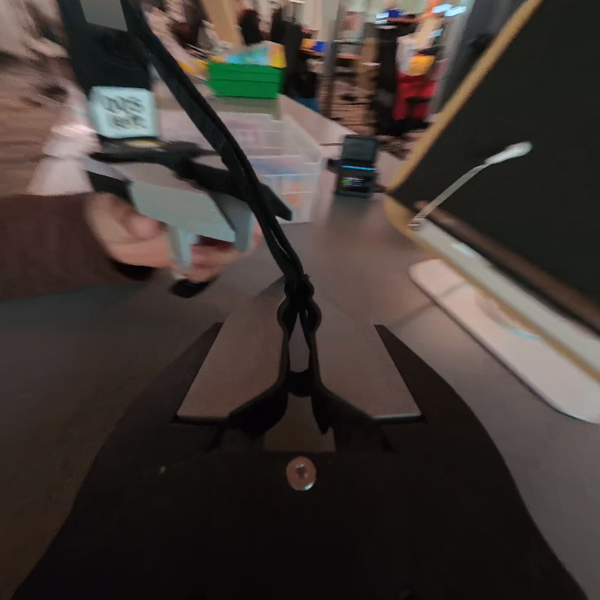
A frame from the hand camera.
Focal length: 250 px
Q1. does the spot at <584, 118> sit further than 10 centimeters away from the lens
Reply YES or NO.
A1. YES

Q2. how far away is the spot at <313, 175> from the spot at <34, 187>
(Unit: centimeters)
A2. My estimate is 44.8 centimeters.

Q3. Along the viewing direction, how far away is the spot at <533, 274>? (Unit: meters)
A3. That's 0.193 meters.

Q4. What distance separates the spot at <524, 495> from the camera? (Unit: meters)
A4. It's roughly 0.182 meters from the lens.

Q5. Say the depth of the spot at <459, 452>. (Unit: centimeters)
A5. Its depth is about 5.7 centimeters.

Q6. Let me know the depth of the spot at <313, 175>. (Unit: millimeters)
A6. Approximately 346 millimeters.

